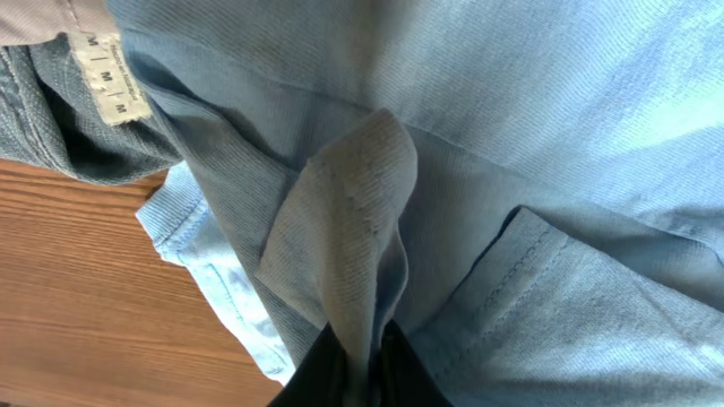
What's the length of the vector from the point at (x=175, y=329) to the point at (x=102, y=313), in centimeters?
5.7 centimeters

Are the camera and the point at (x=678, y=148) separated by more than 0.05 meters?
yes

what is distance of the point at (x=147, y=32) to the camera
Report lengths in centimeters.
8.5 centimeters

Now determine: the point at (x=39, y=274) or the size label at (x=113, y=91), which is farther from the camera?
the point at (x=39, y=274)

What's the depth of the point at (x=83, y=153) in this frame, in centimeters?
11.8 centimeters

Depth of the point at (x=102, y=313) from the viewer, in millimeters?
267 millimeters

